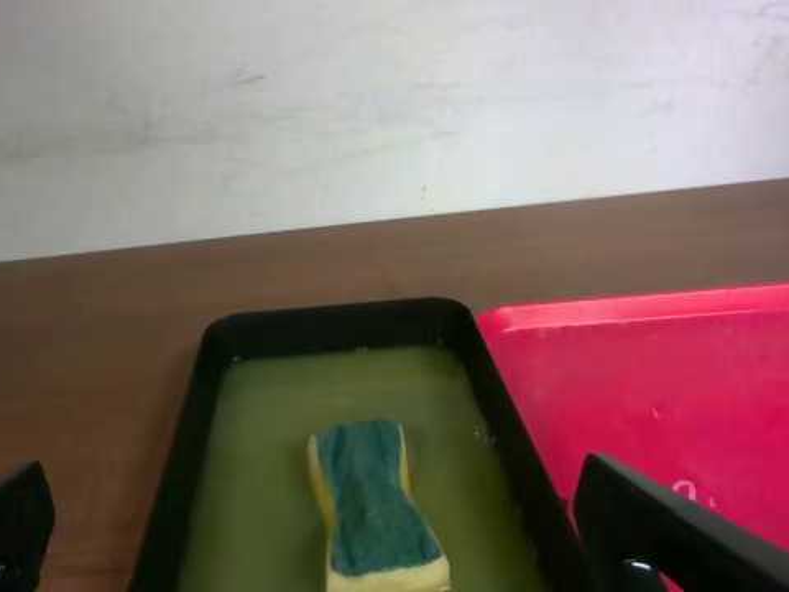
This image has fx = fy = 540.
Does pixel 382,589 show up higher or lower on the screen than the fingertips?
In the picture, pixel 382,589 appears lower than the fingertips.

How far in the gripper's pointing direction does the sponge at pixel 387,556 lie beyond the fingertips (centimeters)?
That'd be 8.5 centimeters.

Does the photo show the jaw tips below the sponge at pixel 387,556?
No.

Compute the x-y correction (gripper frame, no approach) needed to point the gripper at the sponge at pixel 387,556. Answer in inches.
The gripper should go 1.2 inches right and 5.0 inches down.

